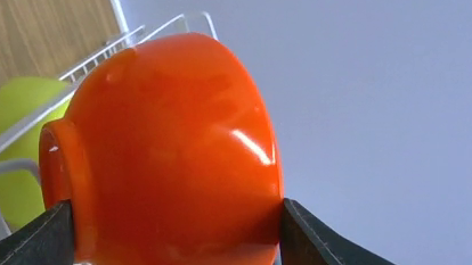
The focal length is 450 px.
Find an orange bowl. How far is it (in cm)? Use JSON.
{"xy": [161, 154], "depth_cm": 12.7}
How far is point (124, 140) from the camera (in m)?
0.130
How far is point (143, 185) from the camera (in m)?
0.128
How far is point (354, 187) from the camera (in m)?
0.690
